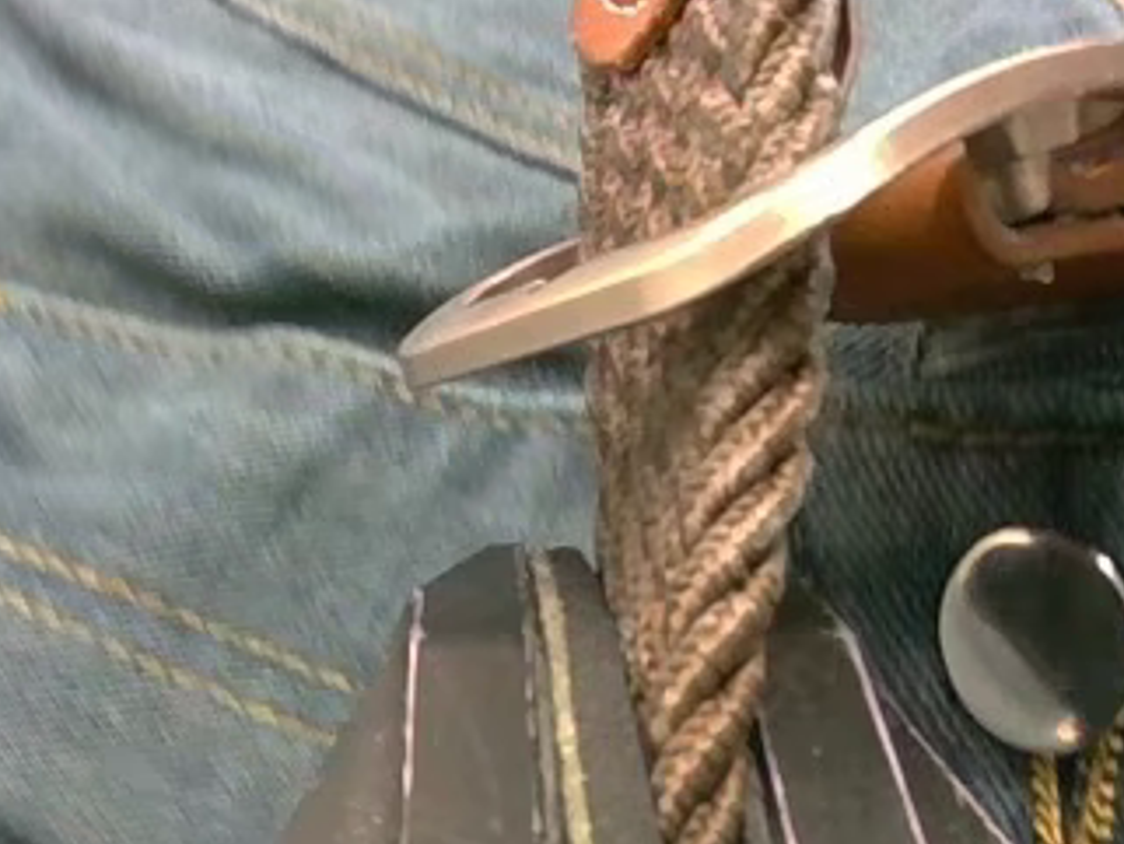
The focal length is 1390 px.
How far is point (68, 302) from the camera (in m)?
0.18
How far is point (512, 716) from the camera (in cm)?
7.0
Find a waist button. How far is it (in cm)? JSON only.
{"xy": [1041, 639], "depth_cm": 9.3}
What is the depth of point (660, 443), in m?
0.07
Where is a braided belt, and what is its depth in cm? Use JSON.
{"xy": [702, 383], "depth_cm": 7.1}
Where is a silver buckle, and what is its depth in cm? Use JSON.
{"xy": [800, 208], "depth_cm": 6.6}
